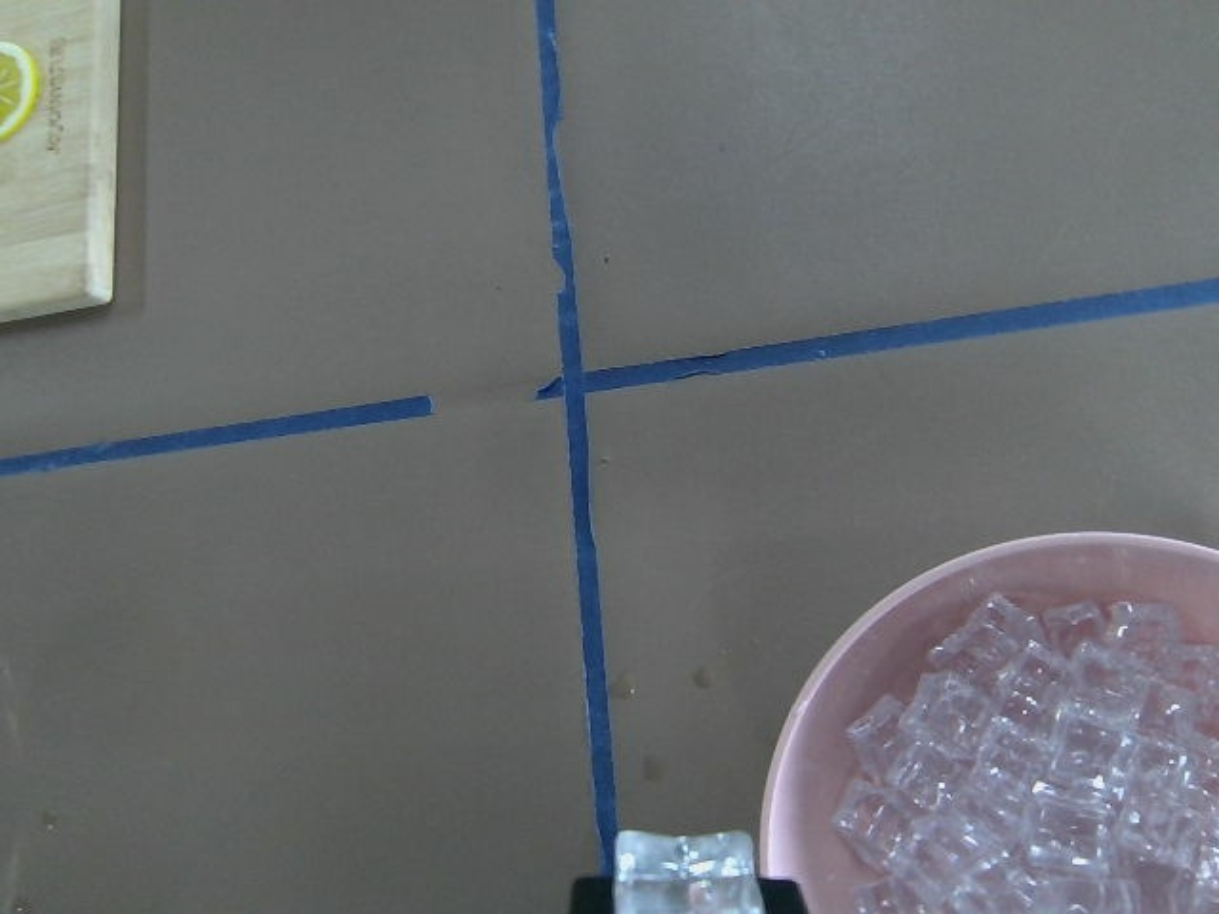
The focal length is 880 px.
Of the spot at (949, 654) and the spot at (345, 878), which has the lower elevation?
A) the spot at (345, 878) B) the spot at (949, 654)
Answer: A
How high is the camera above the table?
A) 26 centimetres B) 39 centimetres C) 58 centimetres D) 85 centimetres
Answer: B
